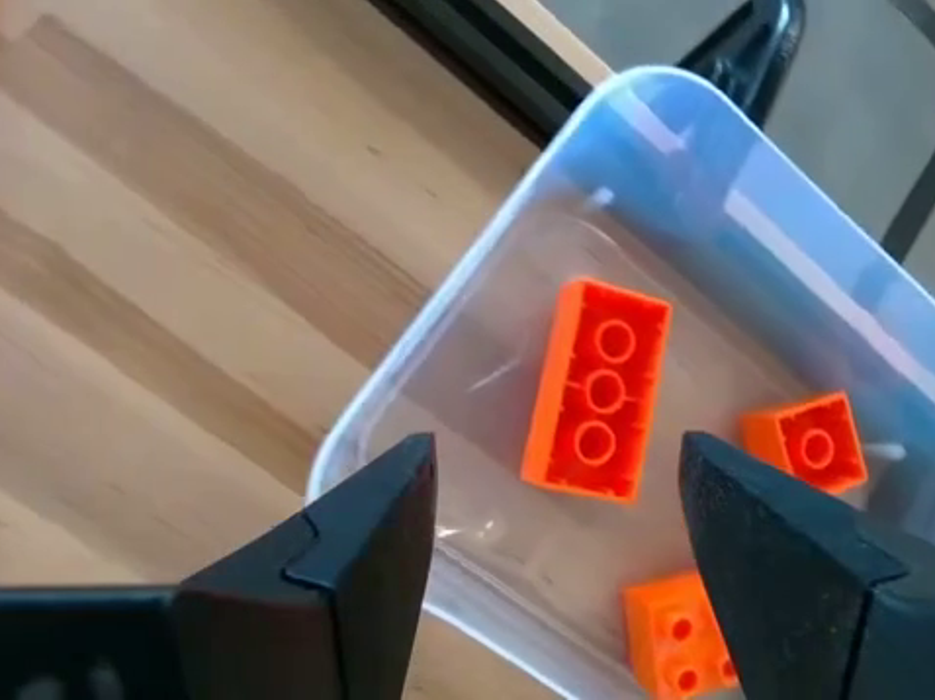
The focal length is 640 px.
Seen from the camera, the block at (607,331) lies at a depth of 0.201 m.
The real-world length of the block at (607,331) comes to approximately 0.065 m.
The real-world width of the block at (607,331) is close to 0.035 m.
